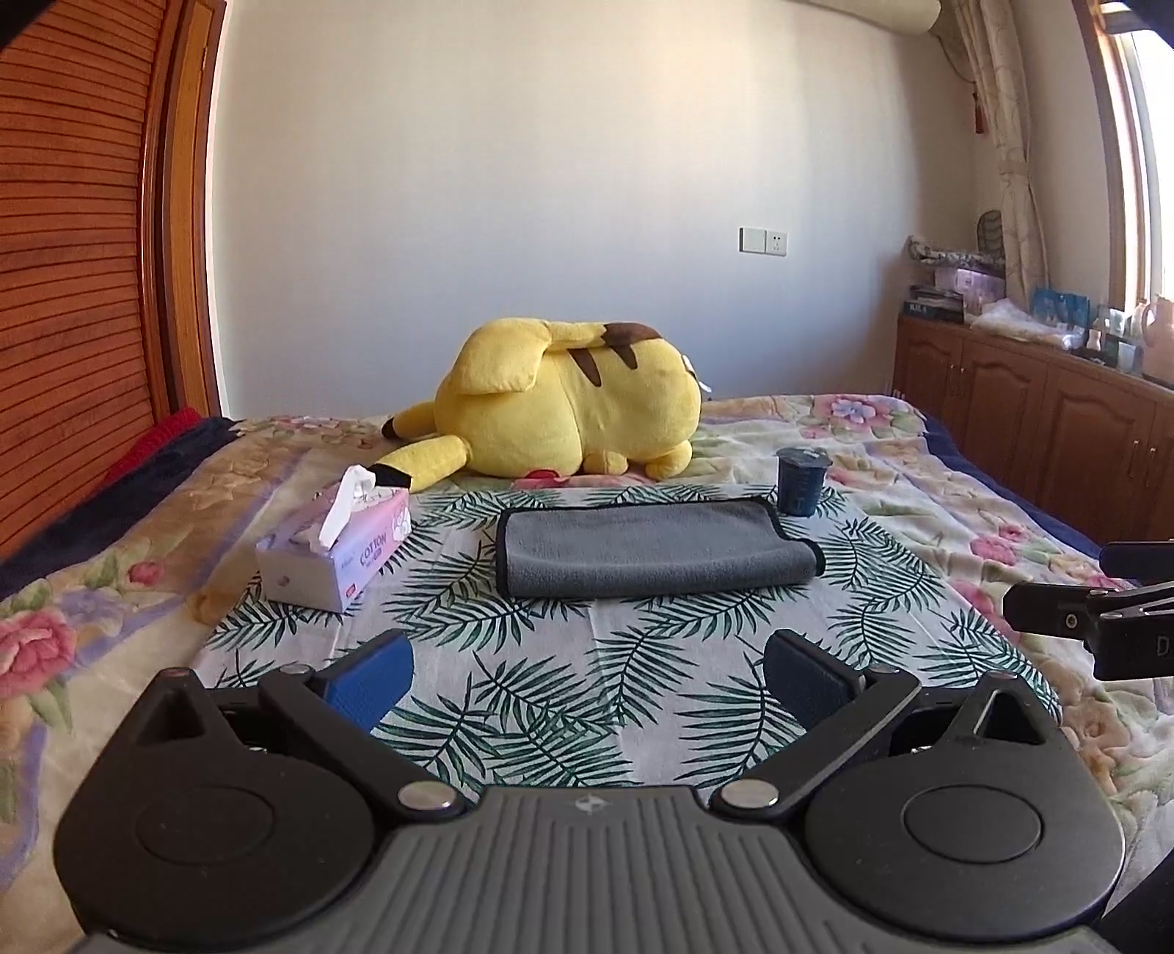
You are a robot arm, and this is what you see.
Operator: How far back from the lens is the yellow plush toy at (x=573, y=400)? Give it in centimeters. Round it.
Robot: roughly 74 centimeters
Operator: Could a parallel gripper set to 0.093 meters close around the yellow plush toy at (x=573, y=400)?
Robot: no
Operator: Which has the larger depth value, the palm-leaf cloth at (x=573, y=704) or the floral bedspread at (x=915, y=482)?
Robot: the floral bedspread
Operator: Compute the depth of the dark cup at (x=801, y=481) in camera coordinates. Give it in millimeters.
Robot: roughly 587 millimeters
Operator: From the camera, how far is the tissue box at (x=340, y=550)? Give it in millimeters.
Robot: roughly 402 millimeters
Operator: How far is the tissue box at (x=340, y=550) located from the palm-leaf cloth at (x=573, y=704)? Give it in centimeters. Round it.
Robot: roughly 22 centimeters
